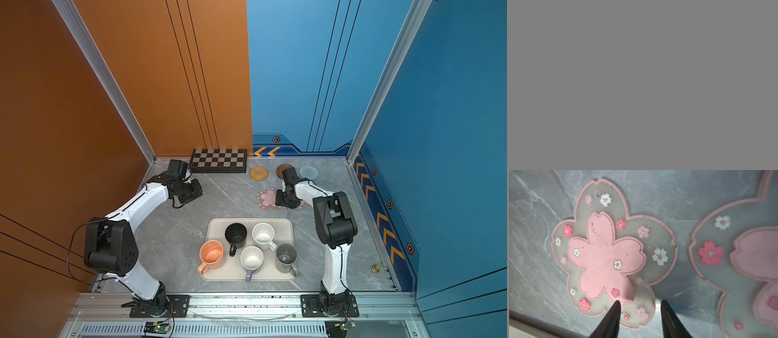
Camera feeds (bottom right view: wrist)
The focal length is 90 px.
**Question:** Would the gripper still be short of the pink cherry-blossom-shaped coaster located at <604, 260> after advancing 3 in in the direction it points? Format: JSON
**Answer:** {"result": false}

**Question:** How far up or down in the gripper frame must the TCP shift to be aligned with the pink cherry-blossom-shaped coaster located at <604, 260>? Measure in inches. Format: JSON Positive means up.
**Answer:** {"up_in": 1.2}

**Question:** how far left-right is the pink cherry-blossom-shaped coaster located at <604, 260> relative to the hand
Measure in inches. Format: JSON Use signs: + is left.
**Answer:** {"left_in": 1.6}

